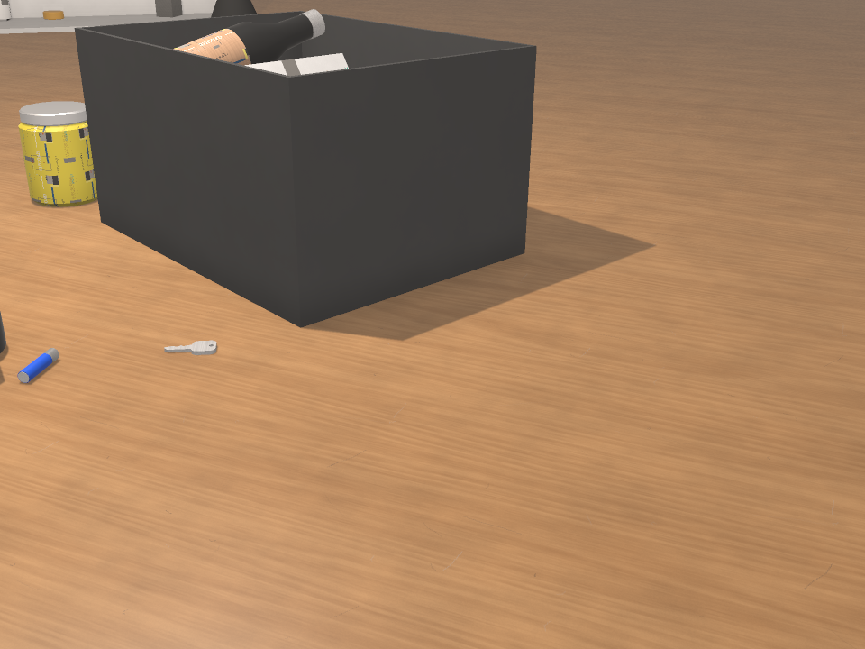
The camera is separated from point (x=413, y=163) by 0.873 metres.
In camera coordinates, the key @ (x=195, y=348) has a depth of 0.792 metres.
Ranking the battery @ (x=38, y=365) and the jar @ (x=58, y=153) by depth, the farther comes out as the jar.
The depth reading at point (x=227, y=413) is 0.700 metres.
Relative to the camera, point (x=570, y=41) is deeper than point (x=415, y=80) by 1.768 metres.
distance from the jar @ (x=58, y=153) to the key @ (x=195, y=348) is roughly 0.475 metres
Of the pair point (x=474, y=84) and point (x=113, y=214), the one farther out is point (x=113, y=214).
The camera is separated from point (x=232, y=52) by 1.011 metres.
